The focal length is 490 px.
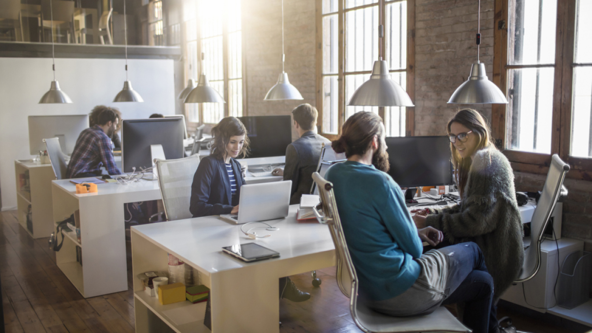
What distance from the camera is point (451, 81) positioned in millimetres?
4113

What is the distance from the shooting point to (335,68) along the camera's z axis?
5625 mm

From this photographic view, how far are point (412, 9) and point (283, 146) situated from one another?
1.74 metres

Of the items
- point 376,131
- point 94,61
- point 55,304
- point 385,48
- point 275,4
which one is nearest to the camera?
point 376,131

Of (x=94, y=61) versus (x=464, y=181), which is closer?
(x=464, y=181)

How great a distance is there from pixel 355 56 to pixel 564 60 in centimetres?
238

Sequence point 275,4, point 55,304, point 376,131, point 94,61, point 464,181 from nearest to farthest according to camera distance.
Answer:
point 376,131, point 464,181, point 55,304, point 275,4, point 94,61

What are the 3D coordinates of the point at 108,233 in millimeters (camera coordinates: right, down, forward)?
(-1386, 492, 3646)

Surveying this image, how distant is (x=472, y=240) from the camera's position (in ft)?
8.32

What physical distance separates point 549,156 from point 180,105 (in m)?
7.63

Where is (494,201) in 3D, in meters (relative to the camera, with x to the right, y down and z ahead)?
(0.96, 0.17, 2.39)

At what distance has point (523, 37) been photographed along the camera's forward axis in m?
3.63

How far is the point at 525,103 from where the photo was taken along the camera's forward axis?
3668 mm

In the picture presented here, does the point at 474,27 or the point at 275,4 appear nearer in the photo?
the point at 474,27

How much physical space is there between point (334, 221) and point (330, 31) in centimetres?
421

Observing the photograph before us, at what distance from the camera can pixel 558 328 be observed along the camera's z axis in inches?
120

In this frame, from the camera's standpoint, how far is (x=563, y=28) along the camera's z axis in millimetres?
3338

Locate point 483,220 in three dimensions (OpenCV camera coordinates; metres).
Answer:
(0.91, 0.26, 2.40)

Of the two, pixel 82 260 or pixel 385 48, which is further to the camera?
pixel 385 48

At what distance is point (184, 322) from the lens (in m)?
2.24

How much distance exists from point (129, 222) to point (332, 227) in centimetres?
357

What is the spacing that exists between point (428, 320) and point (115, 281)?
2575 mm

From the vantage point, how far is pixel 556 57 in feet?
11.2
